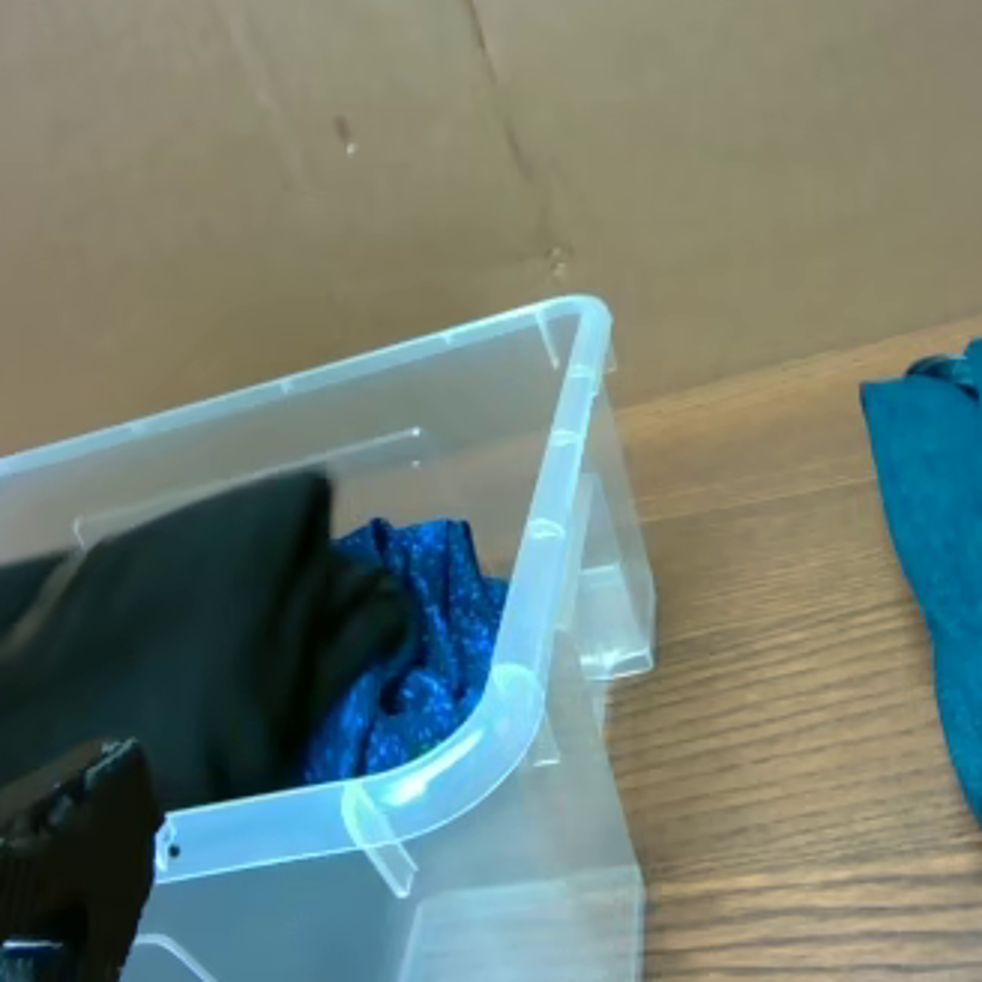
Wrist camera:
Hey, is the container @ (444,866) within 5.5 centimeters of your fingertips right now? no
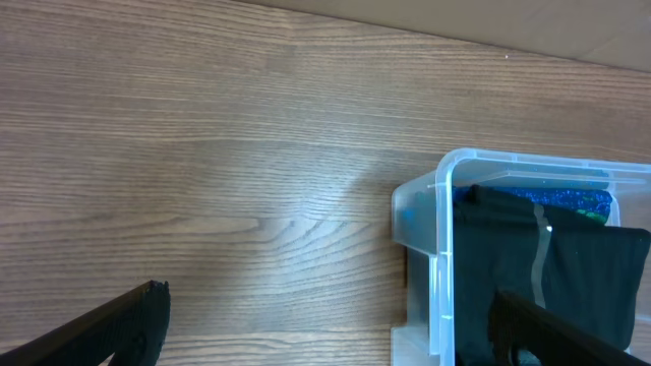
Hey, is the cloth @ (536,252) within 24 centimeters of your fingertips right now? no
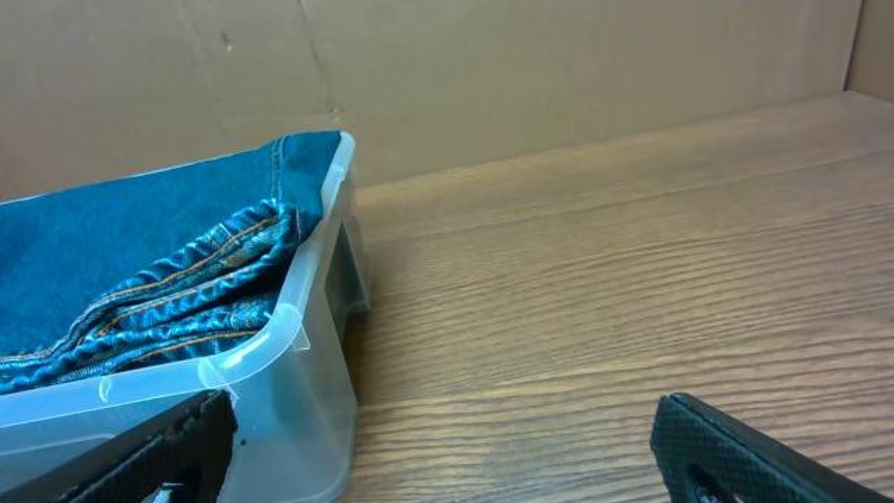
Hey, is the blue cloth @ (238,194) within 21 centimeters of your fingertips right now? no
